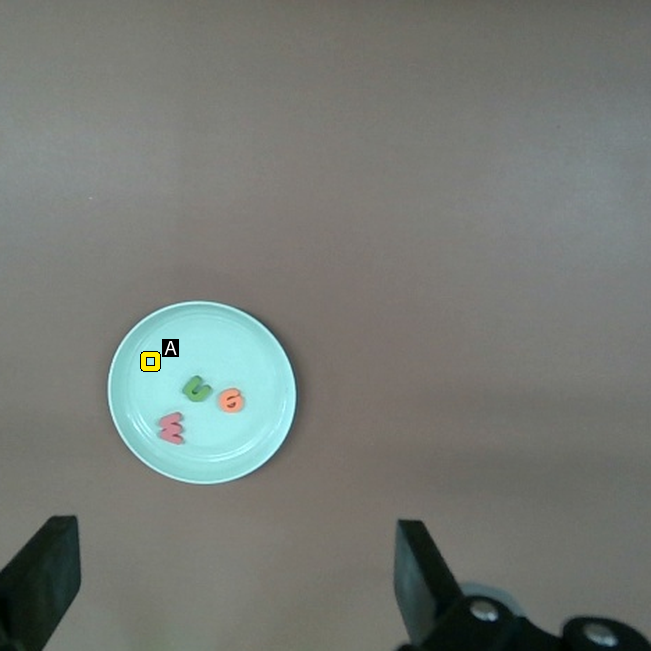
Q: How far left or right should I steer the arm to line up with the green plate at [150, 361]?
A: 122 mm to the left.
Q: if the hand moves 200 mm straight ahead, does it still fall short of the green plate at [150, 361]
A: Yep.
